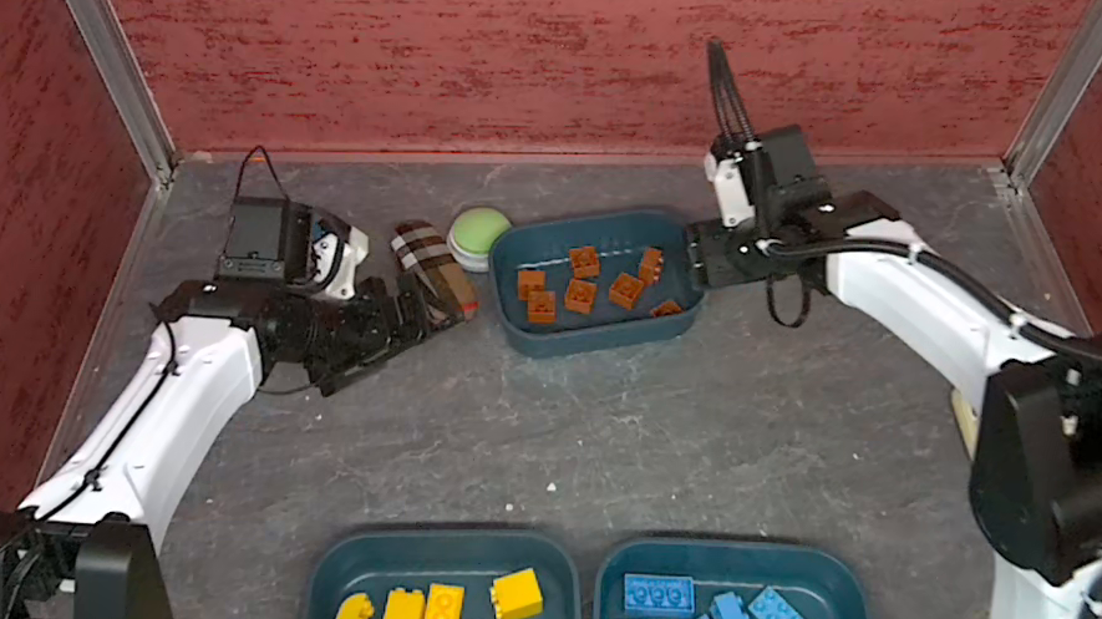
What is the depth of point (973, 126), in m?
1.250
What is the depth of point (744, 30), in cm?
112.1
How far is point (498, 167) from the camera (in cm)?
124.6
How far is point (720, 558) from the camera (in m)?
0.899
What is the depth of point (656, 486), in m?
0.946
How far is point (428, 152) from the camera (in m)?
1.284
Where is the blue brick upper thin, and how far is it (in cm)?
(664, 592), 84.9 cm
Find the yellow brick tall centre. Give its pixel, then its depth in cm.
(446, 602), 85.1 cm
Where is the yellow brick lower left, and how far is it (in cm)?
(404, 615), 82.5 cm
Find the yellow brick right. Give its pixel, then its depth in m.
(517, 595), 0.843 m
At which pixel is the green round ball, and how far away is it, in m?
(470, 237), 1.125 m
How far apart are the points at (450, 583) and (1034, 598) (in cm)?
50.7
